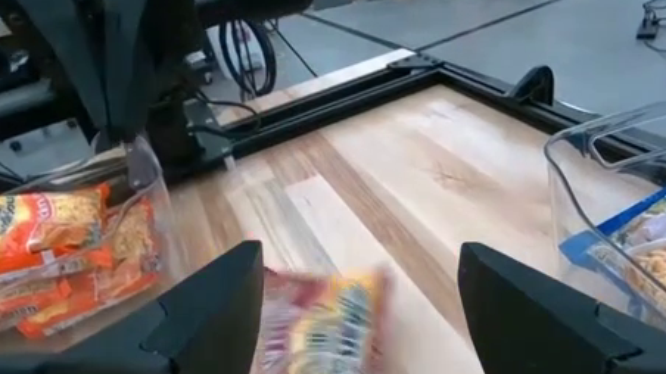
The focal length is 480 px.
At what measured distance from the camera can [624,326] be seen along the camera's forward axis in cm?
6.9

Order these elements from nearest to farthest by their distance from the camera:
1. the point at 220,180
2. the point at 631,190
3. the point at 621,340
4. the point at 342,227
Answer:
the point at 621,340 < the point at 631,190 < the point at 342,227 < the point at 220,180

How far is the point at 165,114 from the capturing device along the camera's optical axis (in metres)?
0.563

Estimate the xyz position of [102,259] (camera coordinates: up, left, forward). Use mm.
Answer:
(-61, 193, 396)

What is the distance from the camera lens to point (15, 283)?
0.374m

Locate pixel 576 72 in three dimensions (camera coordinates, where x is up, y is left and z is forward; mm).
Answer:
(657, -1400, 2739)

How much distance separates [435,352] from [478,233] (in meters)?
0.127

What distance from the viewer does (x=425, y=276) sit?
0.380 metres

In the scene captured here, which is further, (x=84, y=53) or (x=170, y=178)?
(x=170, y=178)

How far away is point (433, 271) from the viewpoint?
383 millimetres

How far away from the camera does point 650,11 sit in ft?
10.717

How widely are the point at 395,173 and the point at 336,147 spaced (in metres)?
0.105

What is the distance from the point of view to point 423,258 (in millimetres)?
398

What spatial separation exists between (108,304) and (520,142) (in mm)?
436

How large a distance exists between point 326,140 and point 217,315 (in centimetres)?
55.2

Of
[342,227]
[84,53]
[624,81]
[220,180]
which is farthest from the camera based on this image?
[624,81]

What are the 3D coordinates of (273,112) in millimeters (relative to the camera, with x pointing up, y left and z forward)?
(105, 84, 675)

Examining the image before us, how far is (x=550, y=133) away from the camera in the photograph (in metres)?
0.514

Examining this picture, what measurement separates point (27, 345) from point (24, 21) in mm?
315

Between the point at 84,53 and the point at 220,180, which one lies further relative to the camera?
the point at 220,180

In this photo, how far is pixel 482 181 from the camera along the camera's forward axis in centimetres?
47.2

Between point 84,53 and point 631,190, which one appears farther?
point 631,190

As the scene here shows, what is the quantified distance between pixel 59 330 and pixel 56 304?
1.08 inches
